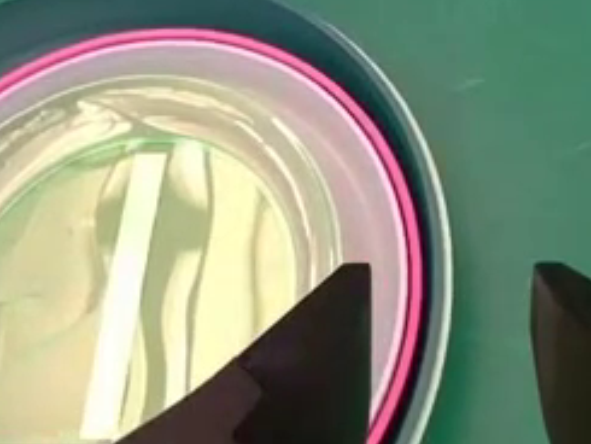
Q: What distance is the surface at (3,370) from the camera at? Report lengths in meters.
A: 0.276
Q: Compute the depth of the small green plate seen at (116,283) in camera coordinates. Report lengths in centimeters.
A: 27.7
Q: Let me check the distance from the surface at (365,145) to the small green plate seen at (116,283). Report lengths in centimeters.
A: 9.8
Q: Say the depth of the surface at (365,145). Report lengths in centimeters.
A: 25.0
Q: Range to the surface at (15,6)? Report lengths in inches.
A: 11.9
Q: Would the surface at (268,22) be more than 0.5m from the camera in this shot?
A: no
